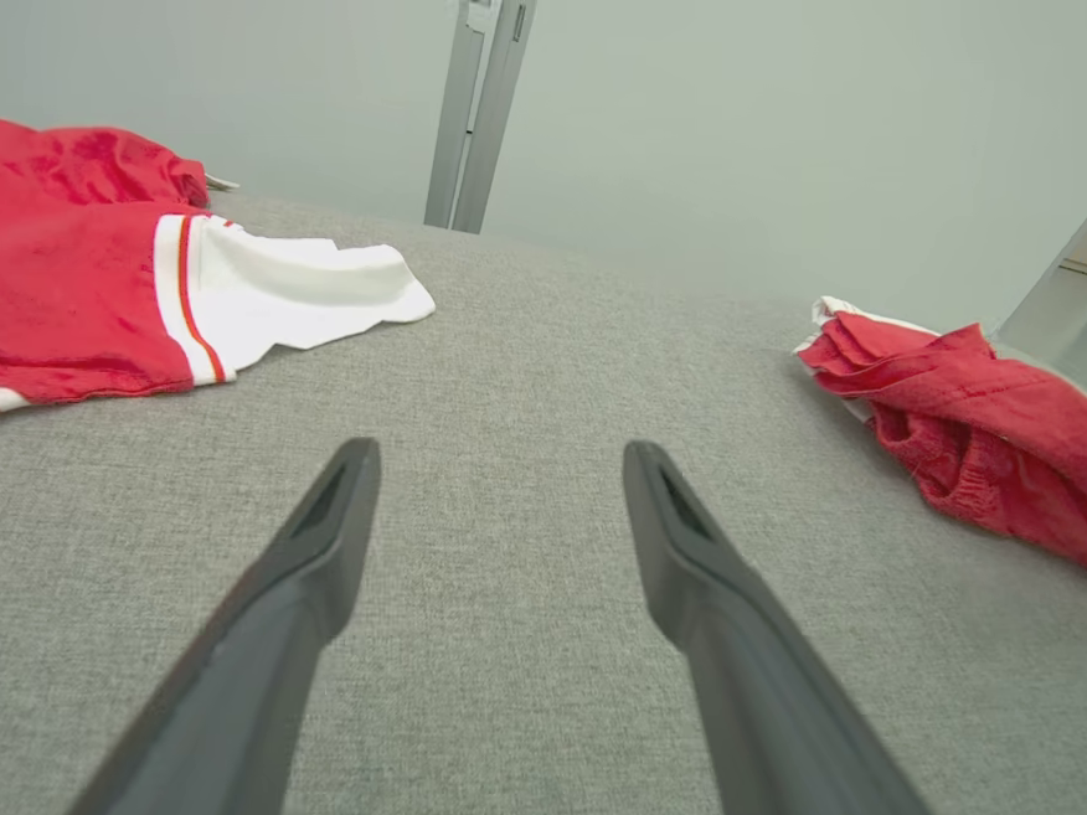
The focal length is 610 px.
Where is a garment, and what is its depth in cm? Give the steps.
Pixel: (1033, 467)
Opposite edges: (963, 519), (1053, 375)
Size in pixels = sqrt((1053 - 963)^2 + (519 - 375)^2) = 170 px
True size: about 7.7 cm
Depth = focal length * true size / size in pixels = 610 * 7.7 / 170 = 27.6 cm
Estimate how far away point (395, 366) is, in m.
0.28
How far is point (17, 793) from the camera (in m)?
0.13
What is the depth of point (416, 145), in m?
0.71
